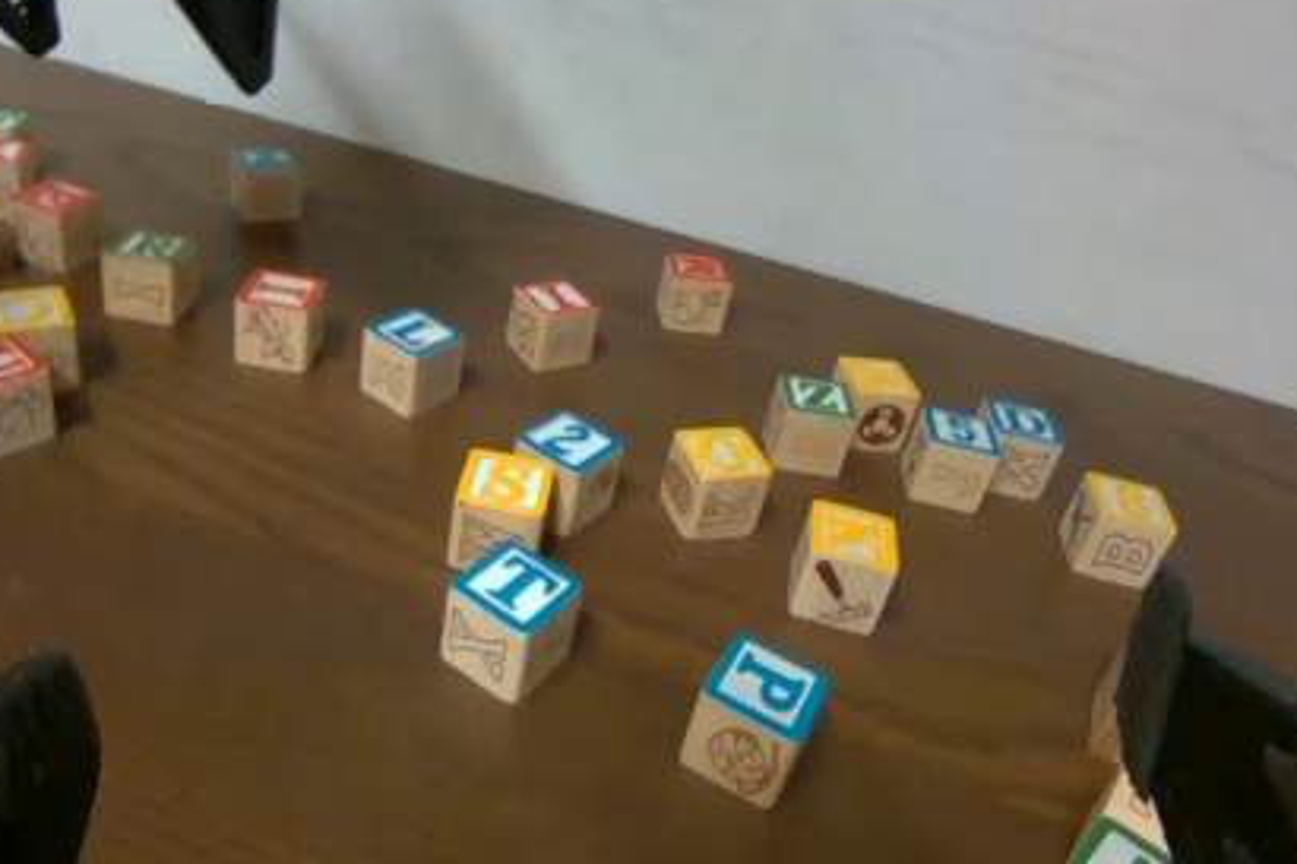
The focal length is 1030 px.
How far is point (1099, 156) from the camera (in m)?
0.55
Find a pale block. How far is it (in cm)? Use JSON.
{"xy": [1121, 530], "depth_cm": 40.3}
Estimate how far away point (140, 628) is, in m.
0.31
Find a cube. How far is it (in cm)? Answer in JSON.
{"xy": [564, 438], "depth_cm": 37.3}
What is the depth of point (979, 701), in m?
0.34
